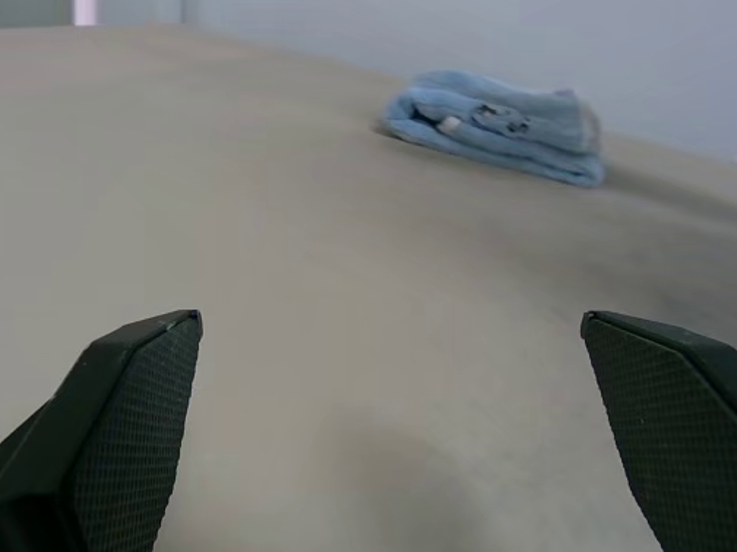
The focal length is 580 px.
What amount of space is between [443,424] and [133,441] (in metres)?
0.123

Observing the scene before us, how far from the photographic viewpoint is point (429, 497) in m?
0.151

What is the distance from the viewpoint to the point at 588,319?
0.103 m

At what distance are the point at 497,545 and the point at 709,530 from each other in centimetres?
7.9

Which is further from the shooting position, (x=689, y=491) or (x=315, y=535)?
(x=315, y=535)

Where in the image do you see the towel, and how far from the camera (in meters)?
(493,127), 0.477 meters

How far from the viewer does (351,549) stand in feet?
0.428

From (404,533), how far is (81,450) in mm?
99

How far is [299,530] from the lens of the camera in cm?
13.2

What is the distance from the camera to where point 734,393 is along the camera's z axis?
0.230 feet

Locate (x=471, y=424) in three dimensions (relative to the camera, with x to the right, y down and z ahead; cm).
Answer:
(3.2, 4.6, 18.1)

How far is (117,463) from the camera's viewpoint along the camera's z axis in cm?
6.6

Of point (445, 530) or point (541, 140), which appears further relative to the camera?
point (541, 140)

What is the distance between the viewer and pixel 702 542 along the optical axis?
72 millimetres

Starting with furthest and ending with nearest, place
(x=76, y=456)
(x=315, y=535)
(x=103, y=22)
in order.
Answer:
1. (x=103, y=22)
2. (x=315, y=535)
3. (x=76, y=456)

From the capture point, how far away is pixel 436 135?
0.490 meters

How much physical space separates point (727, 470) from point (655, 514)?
0.059 ft

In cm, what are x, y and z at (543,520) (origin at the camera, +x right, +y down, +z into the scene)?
(4.5, 6.4, 15.1)
